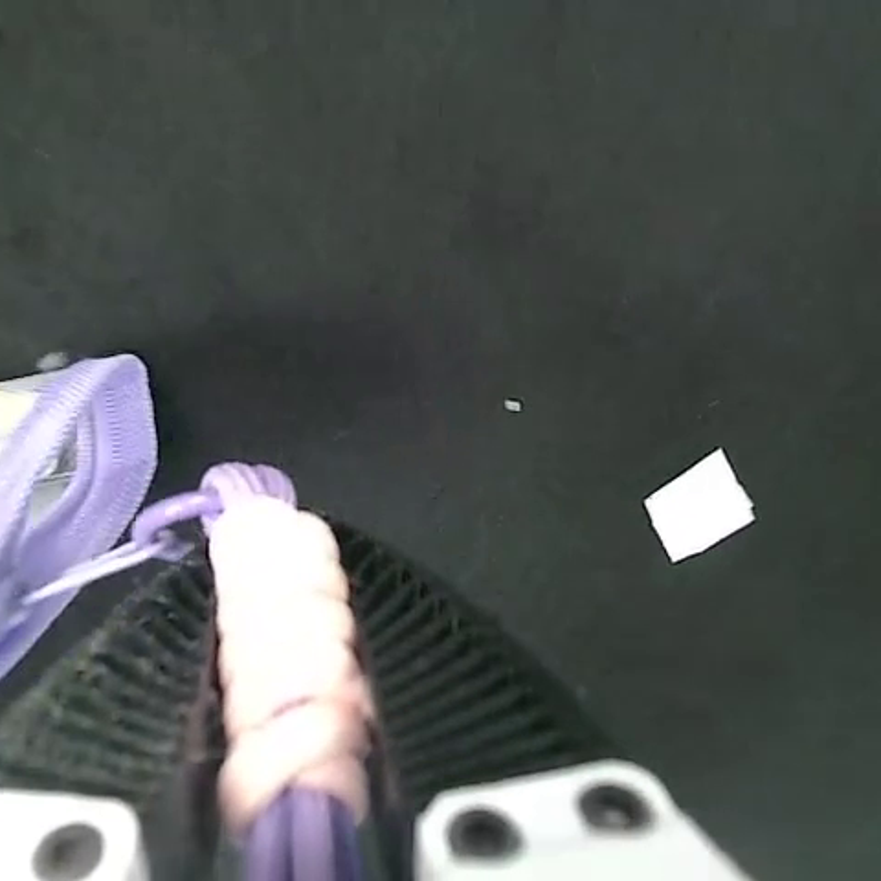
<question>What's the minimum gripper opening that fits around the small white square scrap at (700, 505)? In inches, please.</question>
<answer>About 1.0 inches.</answer>
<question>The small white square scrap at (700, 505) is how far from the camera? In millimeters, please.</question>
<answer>I'd estimate 224 millimeters.</answer>
